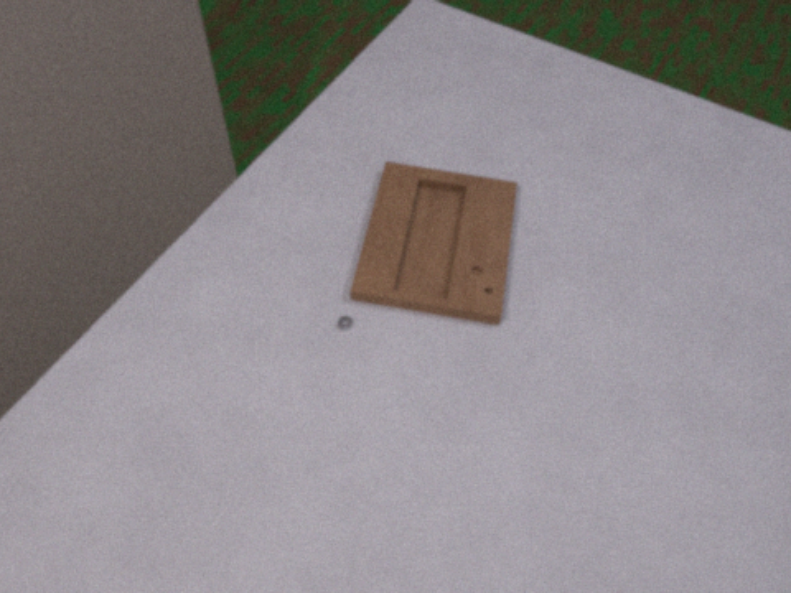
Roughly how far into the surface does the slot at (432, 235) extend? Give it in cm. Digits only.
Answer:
0.9
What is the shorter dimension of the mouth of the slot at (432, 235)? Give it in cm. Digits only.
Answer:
4.2
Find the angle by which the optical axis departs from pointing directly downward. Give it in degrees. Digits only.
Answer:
34
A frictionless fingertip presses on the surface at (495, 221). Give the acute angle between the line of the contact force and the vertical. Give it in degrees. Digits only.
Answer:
0
